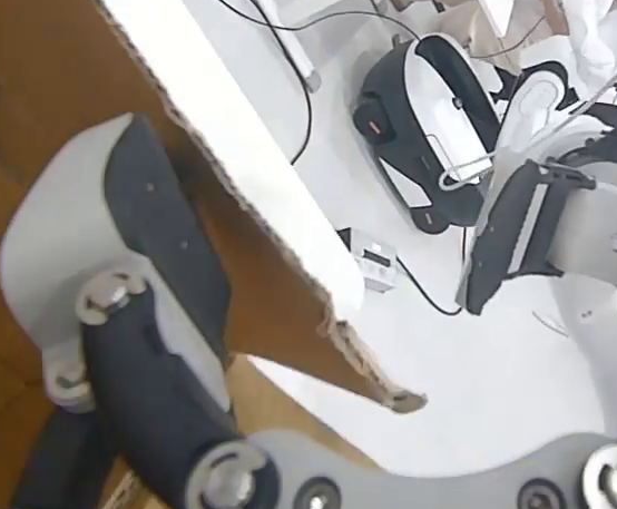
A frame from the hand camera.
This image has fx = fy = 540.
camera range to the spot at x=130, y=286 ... 0.086 meters
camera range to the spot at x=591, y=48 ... 1.359 meters
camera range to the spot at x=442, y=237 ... 2.117 meters
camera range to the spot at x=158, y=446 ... 0.076 meters
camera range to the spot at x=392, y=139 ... 1.764 meters
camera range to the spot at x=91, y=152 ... 0.099 meters
